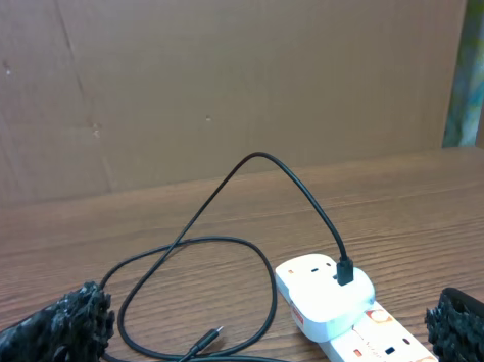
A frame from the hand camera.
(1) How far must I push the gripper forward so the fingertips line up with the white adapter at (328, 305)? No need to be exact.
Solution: Approx. 13 centimetres.
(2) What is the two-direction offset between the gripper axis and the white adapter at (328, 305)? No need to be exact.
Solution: It's 4 centimetres right and 13 centimetres down in the gripper's frame.
